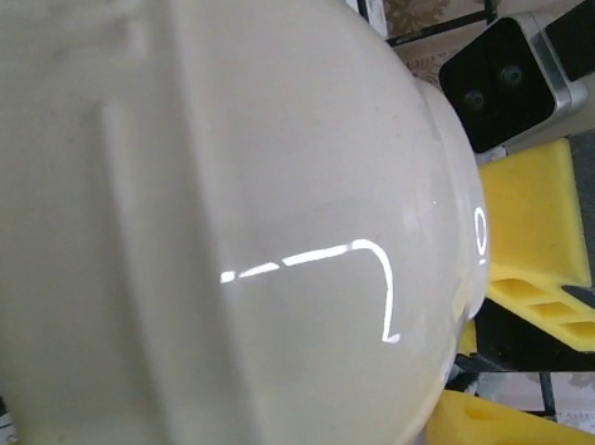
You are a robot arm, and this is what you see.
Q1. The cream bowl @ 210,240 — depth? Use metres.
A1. 0.057 metres

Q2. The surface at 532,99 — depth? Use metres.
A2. 0.180 metres

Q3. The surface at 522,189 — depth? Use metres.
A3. 0.111 metres

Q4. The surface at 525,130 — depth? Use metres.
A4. 0.185 metres

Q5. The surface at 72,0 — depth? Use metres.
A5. 0.061 metres

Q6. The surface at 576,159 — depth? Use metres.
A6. 0.109 metres

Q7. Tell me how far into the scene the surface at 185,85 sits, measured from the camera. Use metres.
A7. 0.058 metres

